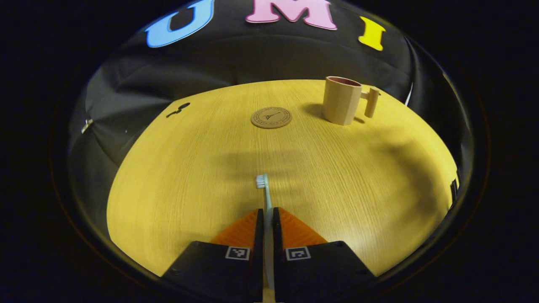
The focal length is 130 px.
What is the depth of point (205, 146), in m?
0.24
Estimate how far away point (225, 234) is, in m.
0.09
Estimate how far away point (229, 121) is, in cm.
29.9
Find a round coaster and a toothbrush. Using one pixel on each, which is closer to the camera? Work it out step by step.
Round coaster: pixel (270, 117), depth ≈ 29.4 cm
Toothbrush: pixel (268, 219), depth ≈ 12.7 cm
Comparison: 12.7 < 29.4
Answer: toothbrush
